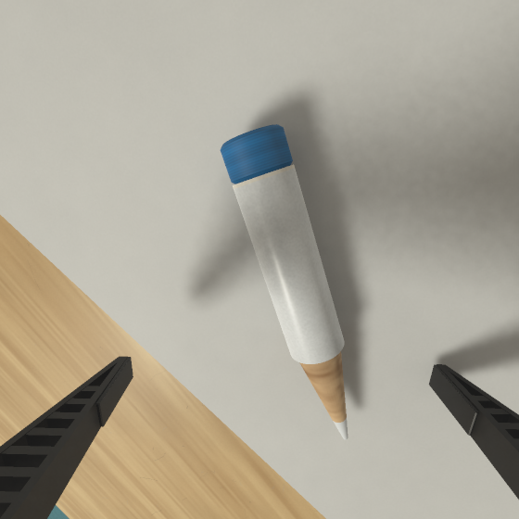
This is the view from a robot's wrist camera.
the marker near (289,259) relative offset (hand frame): Right by 0.00 m / up by 0.04 m / back by 0.01 m
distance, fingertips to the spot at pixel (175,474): 0.11 m
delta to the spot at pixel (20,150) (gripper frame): Left by 0.10 m / up by 0.07 m / forward by 0.03 m
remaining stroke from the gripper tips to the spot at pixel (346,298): 0.01 m
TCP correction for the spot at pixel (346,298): Right by 0.02 m / up by 0.02 m
